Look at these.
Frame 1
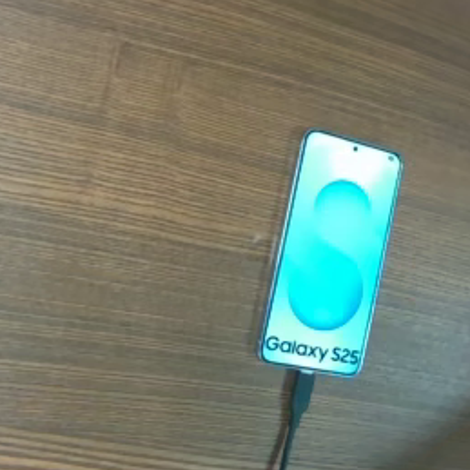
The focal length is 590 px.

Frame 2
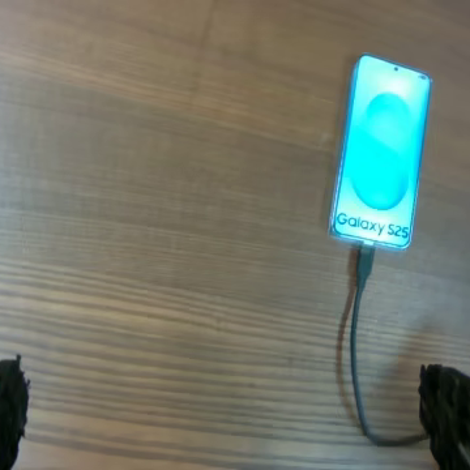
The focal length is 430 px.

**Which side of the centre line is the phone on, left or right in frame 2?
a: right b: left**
a

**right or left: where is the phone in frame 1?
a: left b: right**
b

